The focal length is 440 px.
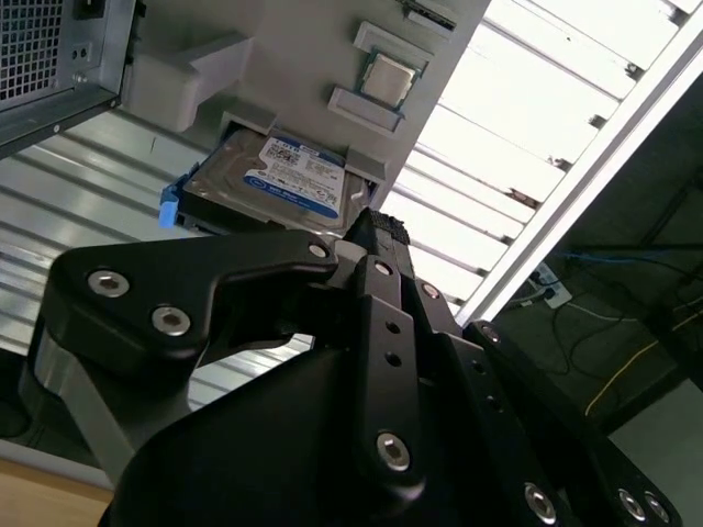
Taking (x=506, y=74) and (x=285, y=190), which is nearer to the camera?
(x=285, y=190)

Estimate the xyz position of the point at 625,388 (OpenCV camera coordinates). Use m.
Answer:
(1.035, 0.475, 1.617)

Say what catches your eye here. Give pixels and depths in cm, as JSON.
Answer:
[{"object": "disk", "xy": [288, 180], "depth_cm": 27.2}]

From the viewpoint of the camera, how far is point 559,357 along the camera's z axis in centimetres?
155.5

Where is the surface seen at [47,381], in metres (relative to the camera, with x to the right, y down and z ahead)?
(-0.054, 0.021, 0.077)

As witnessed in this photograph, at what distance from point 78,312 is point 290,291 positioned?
4.8 cm

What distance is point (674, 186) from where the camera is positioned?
118.6 centimetres

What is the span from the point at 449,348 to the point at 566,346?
1.635m

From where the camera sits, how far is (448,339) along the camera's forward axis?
3.95 inches

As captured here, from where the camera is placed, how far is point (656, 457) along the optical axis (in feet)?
5.015

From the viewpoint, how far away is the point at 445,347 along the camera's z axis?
0.098 m

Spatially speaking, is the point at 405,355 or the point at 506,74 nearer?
the point at 405,355

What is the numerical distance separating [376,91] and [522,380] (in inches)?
10.53

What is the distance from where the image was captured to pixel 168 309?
0.074 metres

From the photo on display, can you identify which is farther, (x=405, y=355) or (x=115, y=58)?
(x=115, y=58)

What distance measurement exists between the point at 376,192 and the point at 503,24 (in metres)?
0.149

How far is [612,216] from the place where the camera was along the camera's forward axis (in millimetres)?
1245

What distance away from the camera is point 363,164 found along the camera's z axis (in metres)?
0.336
